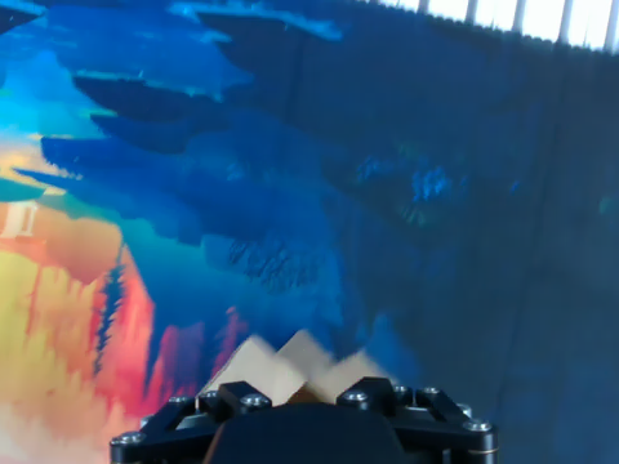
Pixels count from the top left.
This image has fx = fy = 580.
| depth at the spot at pixel column 538, row 90 | 0.484 m |
| measured depth of the spot at pixel column 488, row 261 | 0.485 m |
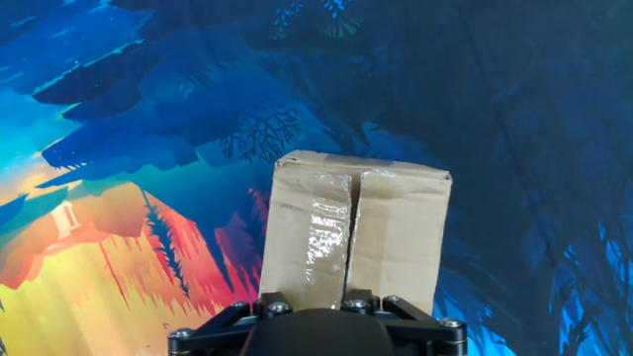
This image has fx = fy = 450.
| depth at the spot at pixel column 2, row 181 | 0.424 m |
| measured depth of the spot at pixel column 119, row 247 | 0.426 m |
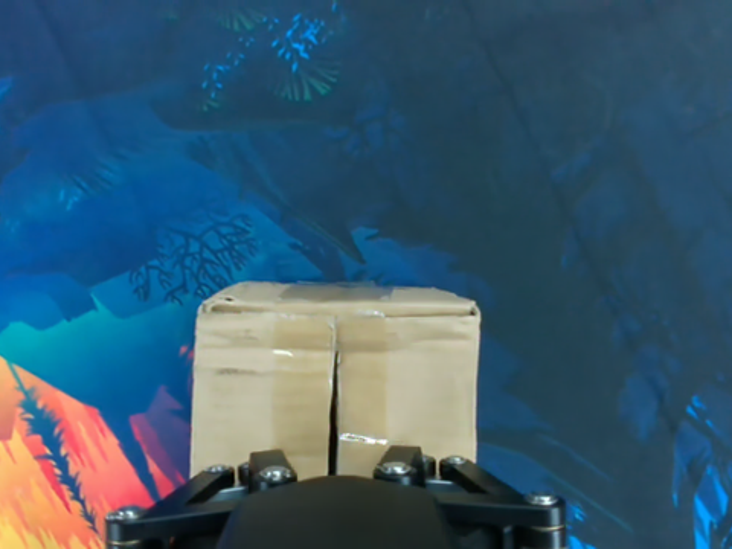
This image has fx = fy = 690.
| depth at the spot at pixel column 92, row 374 | 0.399 m |
| measured depth of the spot at pixel column 424, row 77 | 0.401 m |
